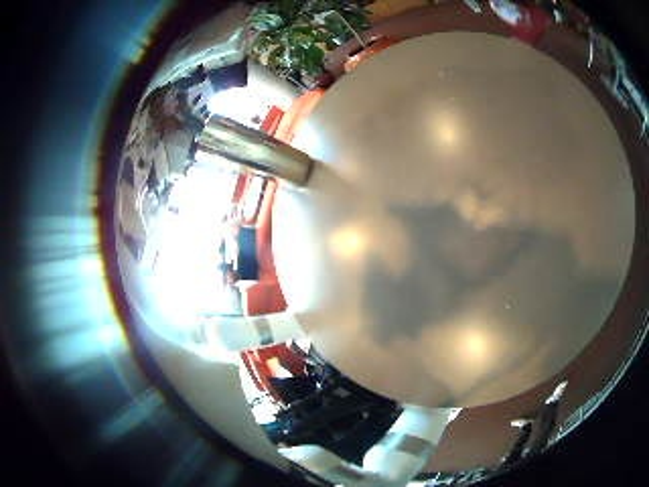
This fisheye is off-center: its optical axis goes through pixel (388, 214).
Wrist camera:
Depth comparison of the point at x=341, y=205 and the point at x=278, y=232: the farther is the point at x=278, y=232.
Depth comparison of the point at x=291, y=303 and the point at x=345, y=333: the farther is the point at x=291, y=303.
From the viewpoint of this photo, the point at x=392, y=92 is 267 mm away.
